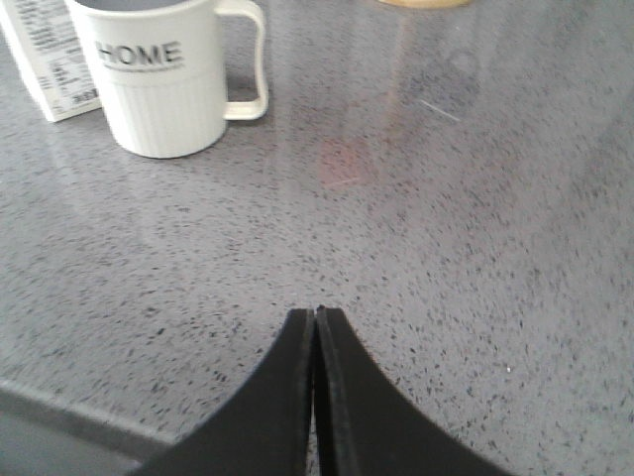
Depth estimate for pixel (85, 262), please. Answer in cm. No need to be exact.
25

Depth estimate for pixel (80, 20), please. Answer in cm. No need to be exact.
25

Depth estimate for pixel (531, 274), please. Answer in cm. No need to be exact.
25

